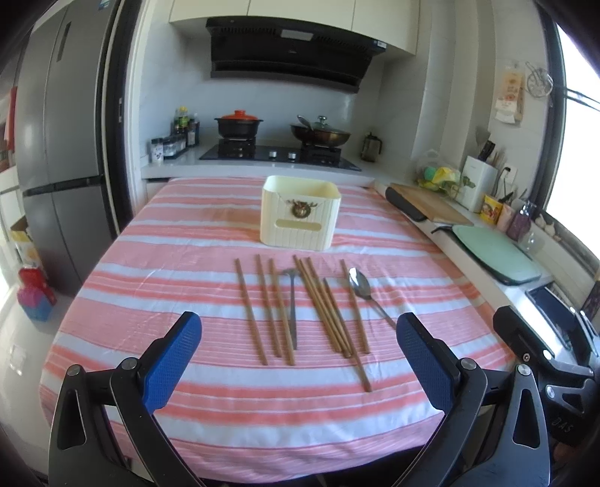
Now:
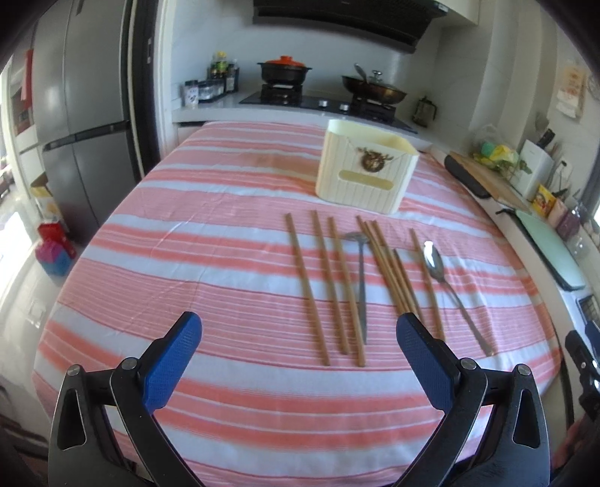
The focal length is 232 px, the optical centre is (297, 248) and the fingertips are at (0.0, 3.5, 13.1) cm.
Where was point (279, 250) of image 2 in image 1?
[230, 286]
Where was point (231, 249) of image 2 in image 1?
[194, 288]
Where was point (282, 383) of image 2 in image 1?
[233, 378]
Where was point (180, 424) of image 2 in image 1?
[162, 411]
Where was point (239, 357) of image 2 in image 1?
[202, 362]
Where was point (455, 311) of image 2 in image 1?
[381, 321]
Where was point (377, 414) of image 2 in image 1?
[306, 399]
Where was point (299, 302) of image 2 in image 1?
[244, 322]
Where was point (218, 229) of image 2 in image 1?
[184, 274]
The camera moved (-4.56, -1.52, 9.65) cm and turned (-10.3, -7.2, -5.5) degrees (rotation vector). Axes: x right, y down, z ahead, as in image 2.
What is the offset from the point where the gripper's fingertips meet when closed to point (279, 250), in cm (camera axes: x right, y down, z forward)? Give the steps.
Match in image 1: (230, 286)
Lens distortion: too large to triangulate
Depth by eye ≈ 30.6 cm
Right of the camera = (x - centre x) · depth / focal length = (279 - 297) · 30.6 / 232 = -2.4 cm
Down from the camera = (y - centre y) · depth / focal length = (250 - 248) · 30.6 / 232 = 0.3 cm
Offset = (right, down, depth) - fingertips = (-2.4, 0.3, 30.6) - (0.0, 3.5, 13.1) = (-2.4, -3.2, 17.5) cm
Would the fingertips close on that exact spot? no
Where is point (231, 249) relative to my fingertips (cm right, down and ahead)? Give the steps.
Match in image 1: (194, 288)
Lens distortion: too large to triangulate
Depth by eye ≈ 29.4 cm
Right of the camera ≈ -8.6 cm
Down from the camera ≈ 0.1 cm
Offset = (right, down, depth) - fingertips = (-8.6, 0.1, 29.4) - (0.0, 3.5, 13.1) = (-8.6, -3.4, 16.3) cm
Would the fingertips close on that exact spot? no
